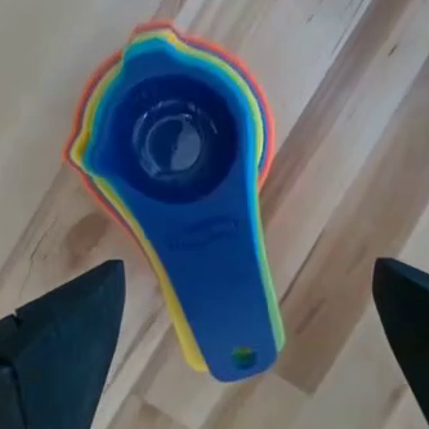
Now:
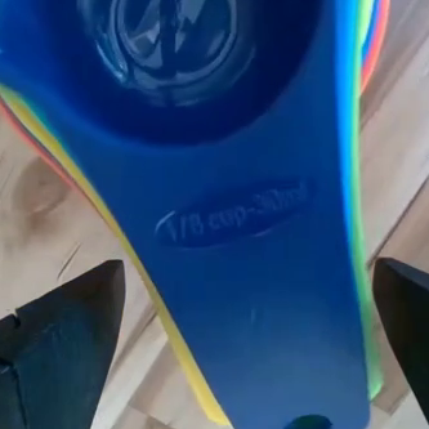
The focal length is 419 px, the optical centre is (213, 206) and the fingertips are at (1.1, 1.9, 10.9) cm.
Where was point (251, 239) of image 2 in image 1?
[210, 245]
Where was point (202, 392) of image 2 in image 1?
[188, 342]
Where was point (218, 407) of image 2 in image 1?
[197, 349]
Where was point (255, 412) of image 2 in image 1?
[215, 344]
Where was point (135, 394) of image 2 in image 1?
[136, 382]
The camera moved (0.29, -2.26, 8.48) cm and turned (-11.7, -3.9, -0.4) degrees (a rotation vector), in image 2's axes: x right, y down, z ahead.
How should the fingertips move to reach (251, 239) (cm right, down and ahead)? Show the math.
In image 1: (210, 245)
Lens distortion: small
Corrected for the turn = (210, 245) rotated by (11.7, 3.9, 0.4) degrees = (239, 159)
Disparity in y = 159 - 239 = -80 px
Pixels from centre = 159 - 206 = -47 px
Depth = (focal length * move down - pixels from centre * move ahead) / disparity = (419 * (-2.26) - (-47) * 8.48) / (-80) = (-946.94 - (-398.56)) / (-80) = -548.38 / (-80) = 6.9 cm
Right of the camera = (x - centre x) * depth / focal length = (251 - 213) * 6.9 / 419 = 0.6 cm
Down from the camera = (y - centre y) * depth / focal length = (239 - 206) * 6.9 / 419 = 0.5 cm
From the fingertips = (right, down, depth) - fingertips = (0.6, 0.5, 6.9) - (1.1, 1.9, 10.9) = (-0.5, -1.4, -4.0) cm
Would the fingertips close on that exact spot? no
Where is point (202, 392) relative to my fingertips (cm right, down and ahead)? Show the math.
In image 1: (188, 342)
Lens distortion: small
Corrected for the turn = (188, 342) rotated by (11.7, 3.9, 0.4) degrees = (216, 252)
Disparity in y = 252 - 392 = -140 px
Pixels from centre = 252 - 206 = 46 px
Depth = (focal length * move down - pixels from centre * move ahead) / disparity = (419 * (-2.26) - 46 * 8.48) / (-140) = (-946.94 - 390.08) / (-140) = -1337.02 / (-140) = 9.6 cm
Right of the camera = (x - centre x) * depth / focal length = (202 - 213) * 9.6 / 419 = -0.3 cm
Down from the camera = (y - centre y) * depth / focal length = (392 - 206) * 9.6 / 419 = 4.3 cm
From the fingertips = (right, down, depth) - fingertips = (-0.3, 4.3, 9.6) - (1.1, 1.9, 10.9) = (-1.4, 2.4, -1.3) cm
Would the fingertips close on that exact spot? no
